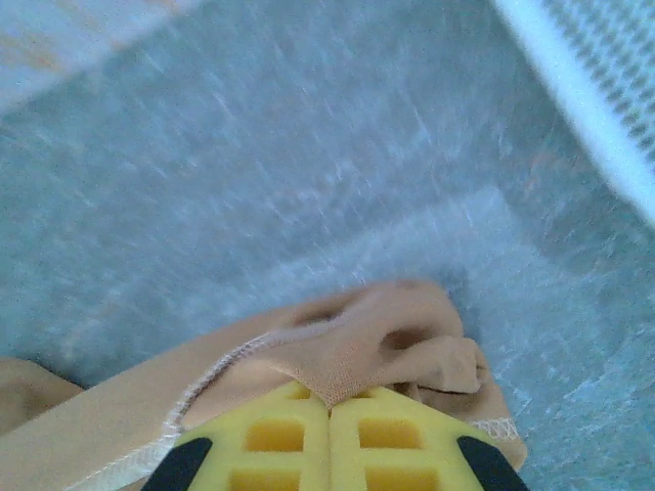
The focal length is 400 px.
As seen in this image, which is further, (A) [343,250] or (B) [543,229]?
(A) [343,250]

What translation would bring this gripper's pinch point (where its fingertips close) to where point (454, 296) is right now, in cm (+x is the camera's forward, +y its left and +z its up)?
(19.7, -8.9, -0.4)

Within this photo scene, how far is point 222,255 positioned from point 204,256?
0.018 metres

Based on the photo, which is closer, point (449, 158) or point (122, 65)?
point (449, 158)

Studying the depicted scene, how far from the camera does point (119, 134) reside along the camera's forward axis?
0.389 meters

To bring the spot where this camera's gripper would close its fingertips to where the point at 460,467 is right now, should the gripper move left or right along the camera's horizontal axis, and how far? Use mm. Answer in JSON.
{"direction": "right", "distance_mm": 18}

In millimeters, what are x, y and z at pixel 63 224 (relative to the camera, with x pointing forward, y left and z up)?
(397, 268, 18)

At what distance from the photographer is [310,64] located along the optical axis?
34.0 centimetres

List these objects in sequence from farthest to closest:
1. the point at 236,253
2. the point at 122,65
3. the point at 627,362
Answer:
the point at 122,65, the point at 236,253, the point at 627,362

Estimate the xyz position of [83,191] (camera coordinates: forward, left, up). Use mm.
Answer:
(394, 247, 50)

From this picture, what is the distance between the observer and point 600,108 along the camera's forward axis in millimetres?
271

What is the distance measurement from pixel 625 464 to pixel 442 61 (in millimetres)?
305

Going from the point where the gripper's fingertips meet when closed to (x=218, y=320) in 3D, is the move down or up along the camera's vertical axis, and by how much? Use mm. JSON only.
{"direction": "down", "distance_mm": 32}

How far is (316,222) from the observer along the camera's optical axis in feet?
1.064

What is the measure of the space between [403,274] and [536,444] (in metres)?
0.144

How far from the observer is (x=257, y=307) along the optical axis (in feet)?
1.087

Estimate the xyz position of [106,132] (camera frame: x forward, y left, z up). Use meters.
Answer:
(0.394, 0.223, 0.109)

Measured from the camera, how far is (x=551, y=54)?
28.4cm

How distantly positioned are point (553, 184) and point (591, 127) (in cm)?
4.5

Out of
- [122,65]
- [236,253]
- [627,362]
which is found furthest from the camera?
[122,65]

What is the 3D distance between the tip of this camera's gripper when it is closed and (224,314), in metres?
0.263

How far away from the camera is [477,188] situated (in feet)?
0.961

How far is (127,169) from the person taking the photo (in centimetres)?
38.2

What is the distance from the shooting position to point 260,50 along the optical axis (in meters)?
0.355

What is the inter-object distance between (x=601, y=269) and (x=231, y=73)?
0.335 meters

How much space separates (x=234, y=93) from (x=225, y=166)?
0.067m

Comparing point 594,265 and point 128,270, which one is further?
point 128,270
